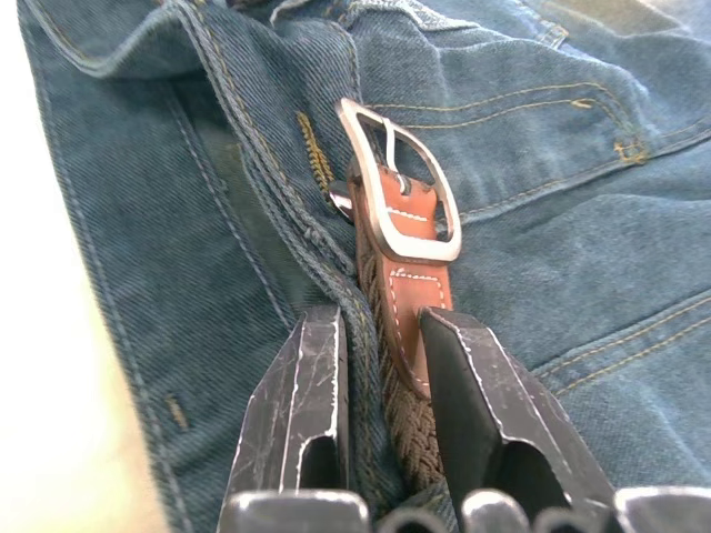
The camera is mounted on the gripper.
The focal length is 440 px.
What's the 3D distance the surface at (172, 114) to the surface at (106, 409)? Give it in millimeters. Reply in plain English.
distance from the surface at (172, 114) to the surface at (106, 409) is roughly 89 millimeters

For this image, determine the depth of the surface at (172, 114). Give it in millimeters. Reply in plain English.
Measured from the camera, the surface at (172, 114) is 137 millimeters away.

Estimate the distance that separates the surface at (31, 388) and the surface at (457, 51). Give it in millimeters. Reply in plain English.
Measured in 3D, the distance from the surface at (31, 388) to the surface at (457, 51) is 170 millimeters.

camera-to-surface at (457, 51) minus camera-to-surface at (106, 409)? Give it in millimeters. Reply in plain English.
The surface at (457, 51) is farther from the camera than the surface at (106, 409) by 62 millimeters.

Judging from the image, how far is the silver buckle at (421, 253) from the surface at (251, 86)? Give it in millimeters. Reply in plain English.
The distance of the silver buckle at (421, 253) from the surface at (251, 86) is about 59 millimeters.

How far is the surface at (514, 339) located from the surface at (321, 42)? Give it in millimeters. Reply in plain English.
distance from the surface at (514, 339) to the surface at (321, 42) is roughly 101 millimeters

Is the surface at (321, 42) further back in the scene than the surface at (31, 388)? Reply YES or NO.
YES

